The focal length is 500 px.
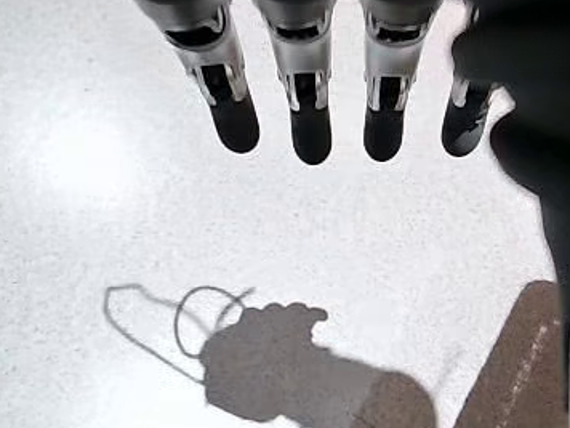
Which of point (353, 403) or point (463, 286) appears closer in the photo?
point (353, 403)

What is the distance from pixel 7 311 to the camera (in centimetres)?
48.9

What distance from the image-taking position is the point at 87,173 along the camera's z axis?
557 millimetres

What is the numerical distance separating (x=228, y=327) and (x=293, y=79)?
37.7 cm

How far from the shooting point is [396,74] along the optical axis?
0.17m

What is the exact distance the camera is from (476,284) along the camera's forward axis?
1.874 ft

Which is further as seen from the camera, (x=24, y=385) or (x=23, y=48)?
(x=23, y=48)

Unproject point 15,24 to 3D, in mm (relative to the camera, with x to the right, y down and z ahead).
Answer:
(-296, -203, 619)

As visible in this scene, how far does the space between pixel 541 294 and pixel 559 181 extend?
60.2 centimetres

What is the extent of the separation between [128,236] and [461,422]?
405 millimetres

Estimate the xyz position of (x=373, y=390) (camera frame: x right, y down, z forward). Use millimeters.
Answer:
(94, 187, 504)

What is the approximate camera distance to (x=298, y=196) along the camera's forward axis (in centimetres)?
58.2

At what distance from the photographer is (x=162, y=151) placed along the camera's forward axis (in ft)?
1.90

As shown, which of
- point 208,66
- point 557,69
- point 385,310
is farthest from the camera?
point 385,310

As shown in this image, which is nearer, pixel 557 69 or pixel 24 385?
pixel 557 69

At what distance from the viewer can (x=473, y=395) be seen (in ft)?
1.69

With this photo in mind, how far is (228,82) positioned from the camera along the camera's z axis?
15.7cm

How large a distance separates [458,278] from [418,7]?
494 millimetres

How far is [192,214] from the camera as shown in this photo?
0.56 metres

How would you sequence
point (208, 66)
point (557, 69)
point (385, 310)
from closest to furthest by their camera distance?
point (557, 69)
point (208, 66)
point (385, 310)

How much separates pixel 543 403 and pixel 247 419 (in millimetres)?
333

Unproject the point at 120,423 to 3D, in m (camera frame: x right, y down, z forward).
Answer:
(-0.155, 0.199, 0.462)

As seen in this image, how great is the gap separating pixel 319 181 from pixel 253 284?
14.7 cm
